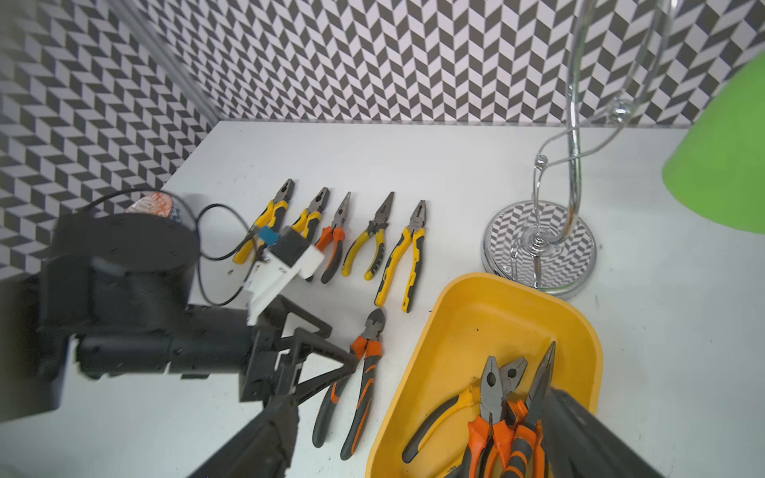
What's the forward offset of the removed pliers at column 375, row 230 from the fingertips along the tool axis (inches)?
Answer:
~13.2 in
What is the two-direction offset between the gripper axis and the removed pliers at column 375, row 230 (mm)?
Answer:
left 42 mm and down 79 mm
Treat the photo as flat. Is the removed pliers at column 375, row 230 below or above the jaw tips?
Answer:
above
